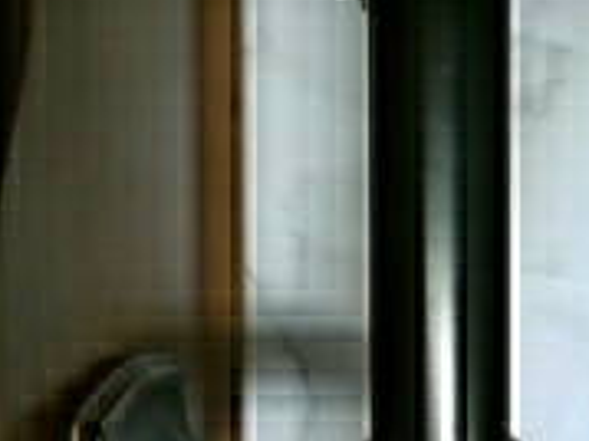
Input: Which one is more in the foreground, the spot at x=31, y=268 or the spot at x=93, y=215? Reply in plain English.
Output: That would be the spot at x=31, y=268.
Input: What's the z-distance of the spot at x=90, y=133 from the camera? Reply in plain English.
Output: About 5.8 in from the camera.
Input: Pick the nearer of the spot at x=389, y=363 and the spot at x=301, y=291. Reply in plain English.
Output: Going with the spot at x=389, y=363.
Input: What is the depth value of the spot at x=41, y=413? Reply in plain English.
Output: Close to 5.1 in.
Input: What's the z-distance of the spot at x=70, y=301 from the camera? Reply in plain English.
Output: 5.5 in or so.
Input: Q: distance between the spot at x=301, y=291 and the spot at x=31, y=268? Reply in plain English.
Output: It's about 4.2 in.
